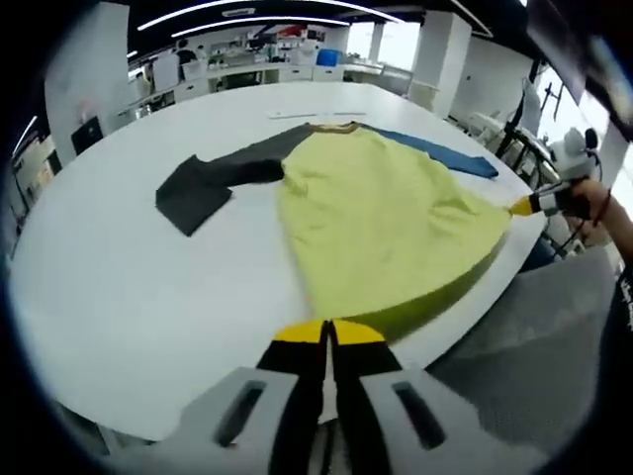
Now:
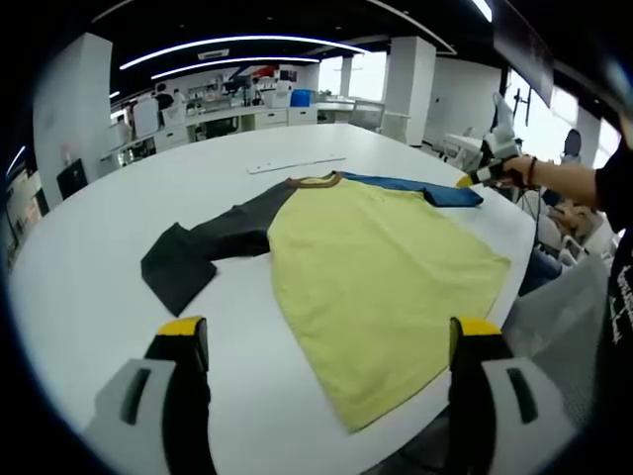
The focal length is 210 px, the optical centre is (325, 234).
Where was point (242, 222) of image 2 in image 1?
[259, 154]
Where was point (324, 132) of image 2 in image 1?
[348, 89]
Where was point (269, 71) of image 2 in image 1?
[296, 30]
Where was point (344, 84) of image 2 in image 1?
[374, 49]
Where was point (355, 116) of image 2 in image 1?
[382, 80]
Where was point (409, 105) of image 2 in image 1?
[439, 78]
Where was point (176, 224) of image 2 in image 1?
[193, 156]
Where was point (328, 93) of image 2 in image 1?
[357, 56]
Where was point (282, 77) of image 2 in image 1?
[309, 37]
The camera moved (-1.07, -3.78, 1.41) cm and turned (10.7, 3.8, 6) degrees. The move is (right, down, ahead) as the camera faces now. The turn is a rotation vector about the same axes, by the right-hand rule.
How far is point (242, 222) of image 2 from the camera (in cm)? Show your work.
Match in image 1: (259, 154)
Lens distortion: too large to triangulate
Estimated depth ≈ 31.9 cm
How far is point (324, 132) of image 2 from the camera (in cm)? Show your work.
Match in image 1: (348, 89)
Lens distortion: too large to triangulate
Estimated depth ≈ 93.2 cm
